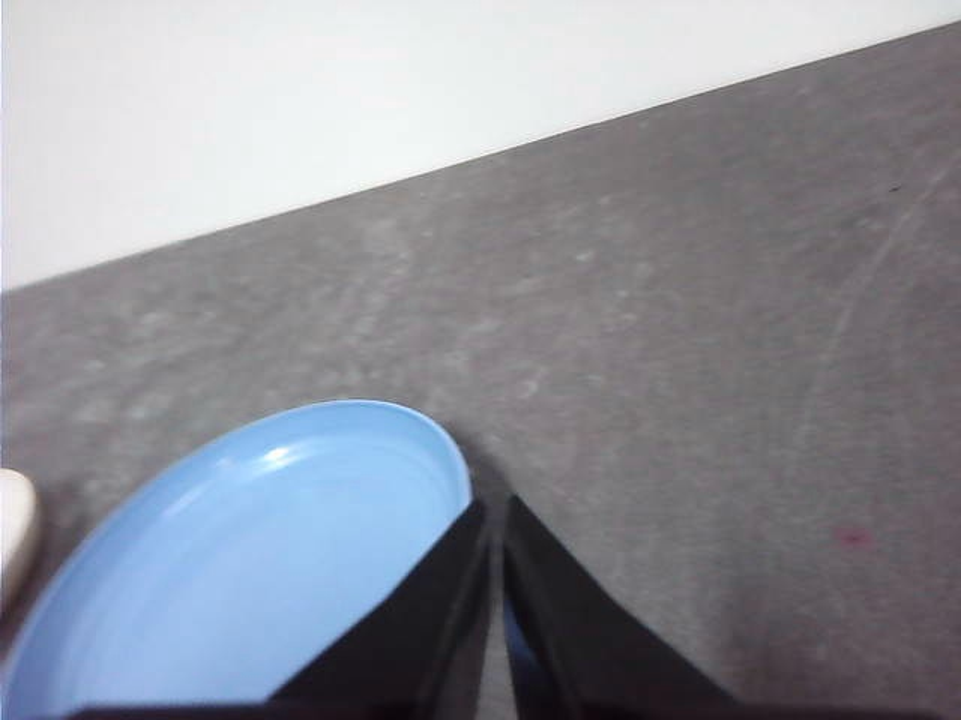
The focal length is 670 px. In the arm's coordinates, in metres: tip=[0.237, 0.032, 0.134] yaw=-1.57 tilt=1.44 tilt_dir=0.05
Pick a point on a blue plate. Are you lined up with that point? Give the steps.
Blue plate: at (268, 540)
Going straight down, the gripper lands: below the picture
Offset right in the picture ≈ -0.148 m
Offset up in the picture ≈ 0.139 m
Picture right, in the arm's axes = (cos(yaw), sin(yaw)) = (cos(-1.57), sin(-1.57)) = (0.001, -1.000)
Picture up, in the arm's axes = (-sin(yaw), cos(yaw)) = (1.000, 0.001)
Move = offset right * picture right + offset up * picture up = -0.148 * (0.001, -1.000) + 0.139 * (1.000, 0.001) = (0.139, 0.148) m
New position = tip + move = (0.237, 0.032) + (0.139, 0.148) = (0.376, 0.180) m
Length of the move = sqrt(0.139^2 + 0.148^2) = 0.203 m
Lined up (within 0.02 m)? 0.203 >= 0.02, so no
